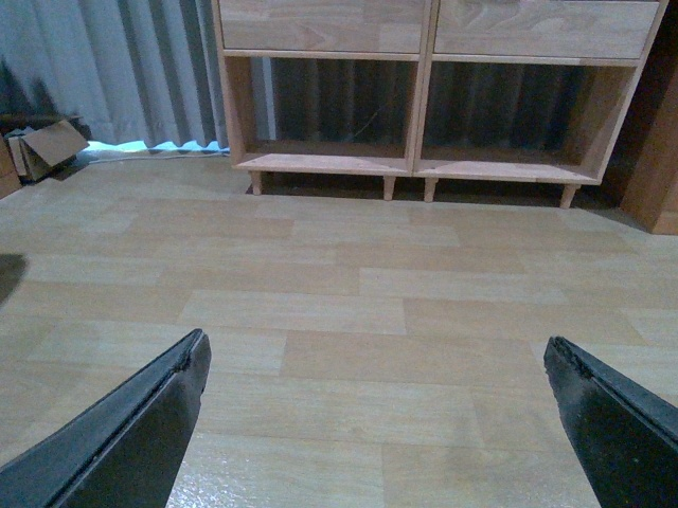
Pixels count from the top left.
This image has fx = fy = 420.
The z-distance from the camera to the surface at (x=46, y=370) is 30in.
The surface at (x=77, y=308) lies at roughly 35in from the camera.
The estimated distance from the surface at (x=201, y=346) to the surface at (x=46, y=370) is 33in.
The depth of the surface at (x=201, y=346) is 4in.
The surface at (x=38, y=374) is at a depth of 29in.
